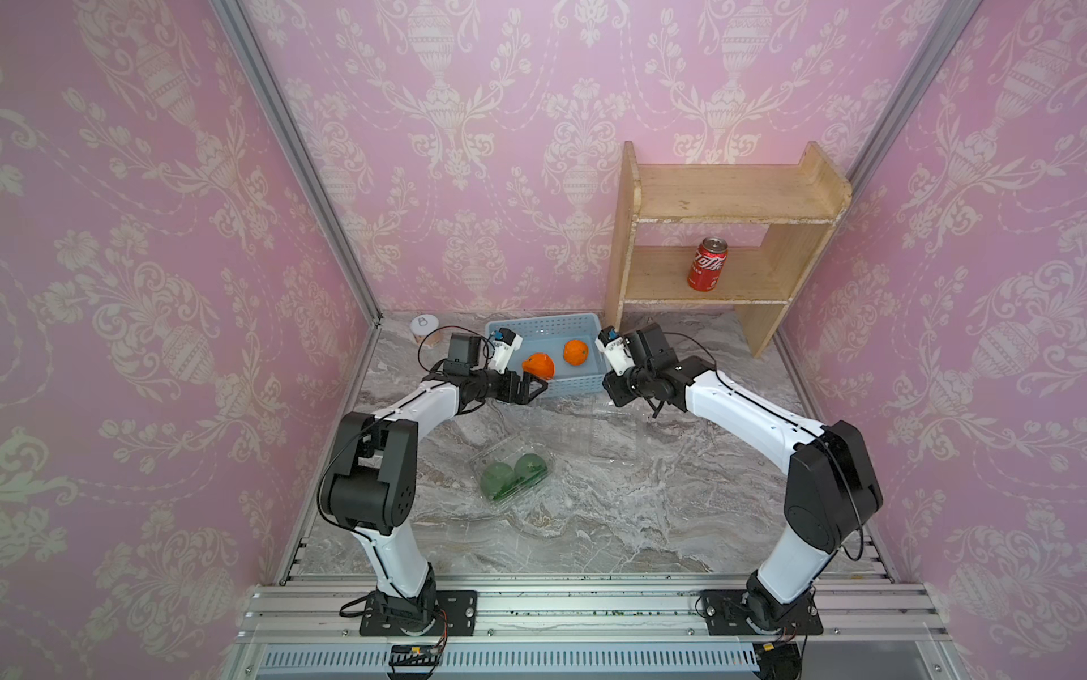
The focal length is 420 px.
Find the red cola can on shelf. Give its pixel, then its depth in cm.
(704, 276), 95.0 cm
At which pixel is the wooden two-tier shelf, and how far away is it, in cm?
(763, 282), 99.8 cm
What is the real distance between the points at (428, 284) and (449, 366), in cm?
49.7
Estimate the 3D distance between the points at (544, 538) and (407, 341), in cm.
64.5
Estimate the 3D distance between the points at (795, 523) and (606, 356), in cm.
41.6
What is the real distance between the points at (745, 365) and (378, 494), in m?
0.955
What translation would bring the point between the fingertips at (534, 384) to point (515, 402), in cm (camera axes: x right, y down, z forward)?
-3.3, 3.0, -9.0
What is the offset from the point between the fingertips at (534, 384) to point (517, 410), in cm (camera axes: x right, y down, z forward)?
-4.4, 7.0, 8.7
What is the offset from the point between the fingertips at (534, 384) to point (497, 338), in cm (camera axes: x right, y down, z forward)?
-7.1, -10.1, -7.1
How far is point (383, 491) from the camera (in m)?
0.495
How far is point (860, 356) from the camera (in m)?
0.956
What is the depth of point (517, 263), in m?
1.126
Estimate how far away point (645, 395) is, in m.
0.756
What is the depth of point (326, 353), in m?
1.033
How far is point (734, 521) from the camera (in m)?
0.860
